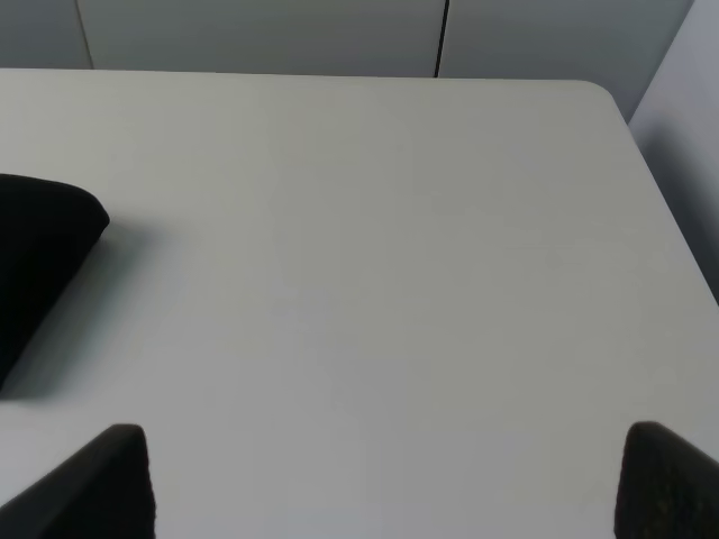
- At what distance from the camera does the spot at pixel (321, 455) appear?
a. 61 inches b. 8 inches c. 31 inches d. 16 inches
- d
- Camera-to-spot at pixel (271, 255) range?
a. 20 inches b. 31 inches
- a
- Under 6 inches from the camera, the spot at pixel (466, 501)?
a. Yes b. No
- b
- From this vantage point, how far off is the spot at pixel (428, 180)?
a. 11 inches b. 23 inches
- b
- Who's closer to the camera, the spot at pixel (699, 81) or the spot at pixel (466, 459)?
a. the spot at pixel (699, 81) b. the spot at pixel (466, 459)
- b
- Between the spot at pixel (271, 255) and the spot at pixel (466, 501), how far is it?
a. 1 inch b. 9 inches c. 4 inches d. 2 inches
- b
- Along the viewing direction, how far away is the spot at pixel (372, 455)?
a. 7 inches b. 16 inches
- b
- Could you tell me how far apart the spot at pixel (321, 455) and the spot at pixel (466, 459) really are?
a. 11 inches b. 6 inches c. 3 inches d. 2 inches
- c
